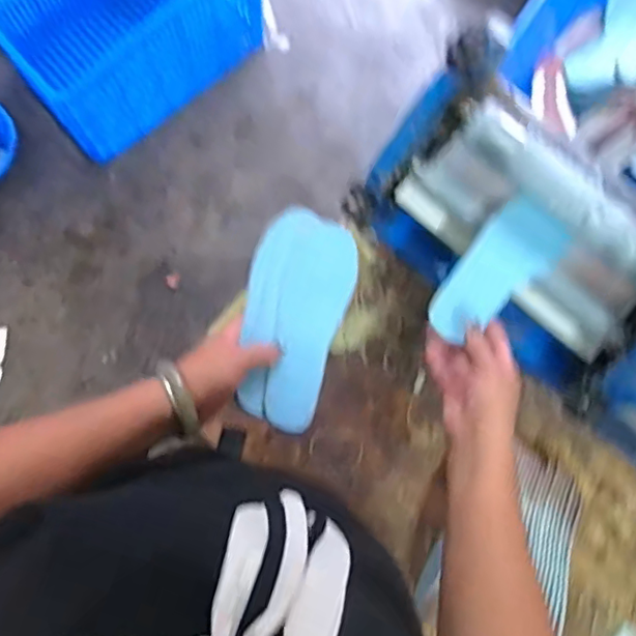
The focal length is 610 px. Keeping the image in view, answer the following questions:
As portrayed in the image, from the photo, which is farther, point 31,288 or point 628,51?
point 31,288

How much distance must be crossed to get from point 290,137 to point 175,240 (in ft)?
1.352

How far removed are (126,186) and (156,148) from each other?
129mm

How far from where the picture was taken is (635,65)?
106.1cm

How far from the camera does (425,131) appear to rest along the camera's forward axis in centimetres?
69.0

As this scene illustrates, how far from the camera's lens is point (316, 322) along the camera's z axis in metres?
0.629

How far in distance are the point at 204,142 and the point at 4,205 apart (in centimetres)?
52.8

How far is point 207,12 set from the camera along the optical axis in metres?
1.490

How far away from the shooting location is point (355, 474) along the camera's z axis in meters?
0.771

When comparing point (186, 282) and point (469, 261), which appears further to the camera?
point (186, 282)

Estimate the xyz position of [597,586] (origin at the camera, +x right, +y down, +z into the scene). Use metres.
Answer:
(0.338, 0.327, 0.757)

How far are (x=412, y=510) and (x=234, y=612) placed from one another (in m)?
0.546

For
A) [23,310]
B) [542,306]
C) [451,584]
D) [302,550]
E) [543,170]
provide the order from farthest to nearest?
[23,310]
[542,306]
[543,170]
[451,584]
[302,550]

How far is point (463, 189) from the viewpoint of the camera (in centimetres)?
72.6

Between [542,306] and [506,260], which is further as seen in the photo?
[542,306]

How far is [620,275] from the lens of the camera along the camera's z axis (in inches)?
25.75

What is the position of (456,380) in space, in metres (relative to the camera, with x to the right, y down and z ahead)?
(0.140, 0.064, 0.632)

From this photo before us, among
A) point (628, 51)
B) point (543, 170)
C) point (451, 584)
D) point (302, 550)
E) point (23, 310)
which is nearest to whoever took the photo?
point (302, 550)

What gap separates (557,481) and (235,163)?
116.2cm

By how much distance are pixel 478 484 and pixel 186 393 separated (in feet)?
0.858

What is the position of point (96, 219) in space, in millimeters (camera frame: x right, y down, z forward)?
(-556, -247, 1517)

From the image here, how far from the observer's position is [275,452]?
77.9cm

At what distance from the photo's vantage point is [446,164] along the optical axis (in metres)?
0.730
